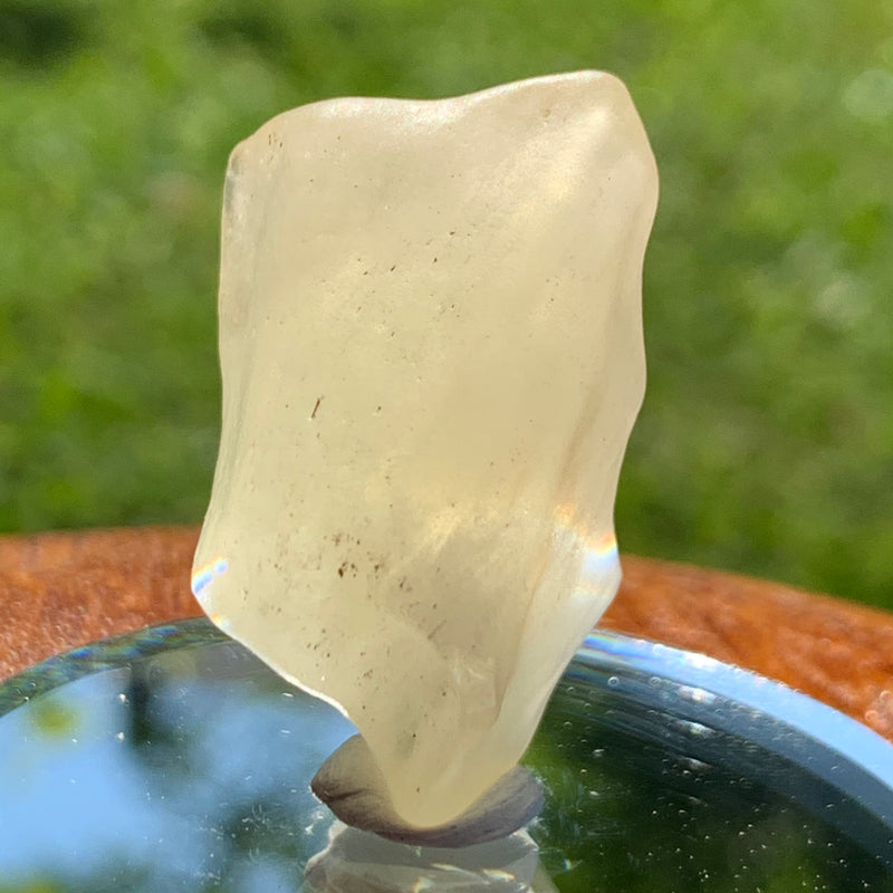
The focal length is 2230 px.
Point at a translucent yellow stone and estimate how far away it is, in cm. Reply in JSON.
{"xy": [428, 412], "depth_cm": 8.7}
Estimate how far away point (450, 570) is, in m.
0.087
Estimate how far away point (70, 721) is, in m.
0.097
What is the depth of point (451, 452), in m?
0.087
